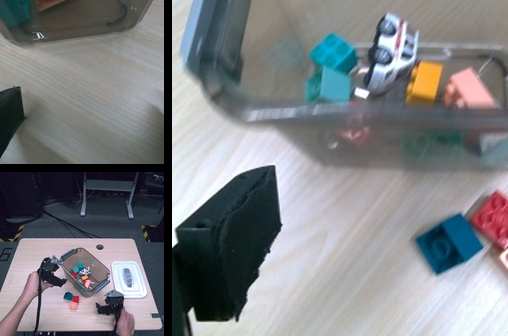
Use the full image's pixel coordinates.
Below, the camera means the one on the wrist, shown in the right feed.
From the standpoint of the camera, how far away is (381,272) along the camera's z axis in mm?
237

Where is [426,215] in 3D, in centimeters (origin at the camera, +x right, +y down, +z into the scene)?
(7.1, 3.9, 24.4)

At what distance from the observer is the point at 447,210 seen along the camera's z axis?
0.242 meters

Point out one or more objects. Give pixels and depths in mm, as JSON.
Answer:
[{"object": "red brick", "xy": [496, 219], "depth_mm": 217}, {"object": "teal brick", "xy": [449, 243], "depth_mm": 213}, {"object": "small toy car", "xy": [391, 48], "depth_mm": 245}]

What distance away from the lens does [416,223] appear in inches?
9.59

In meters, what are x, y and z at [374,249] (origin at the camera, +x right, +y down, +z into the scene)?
(0.028, 0.066, 0.243)

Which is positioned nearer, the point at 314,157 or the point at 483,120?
the point at 483,120

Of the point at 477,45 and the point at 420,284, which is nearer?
the point at 420,284

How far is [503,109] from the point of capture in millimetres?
130

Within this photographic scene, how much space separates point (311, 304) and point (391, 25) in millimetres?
234

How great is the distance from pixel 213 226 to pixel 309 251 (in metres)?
0.191

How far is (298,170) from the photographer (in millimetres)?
274

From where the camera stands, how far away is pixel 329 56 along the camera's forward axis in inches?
10.78

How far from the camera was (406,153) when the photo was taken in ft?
0.697

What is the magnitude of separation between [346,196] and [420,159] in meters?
0.072

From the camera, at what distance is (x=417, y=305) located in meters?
0.225

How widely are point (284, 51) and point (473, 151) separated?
161 mm

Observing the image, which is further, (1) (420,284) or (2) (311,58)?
(2) (311,58)
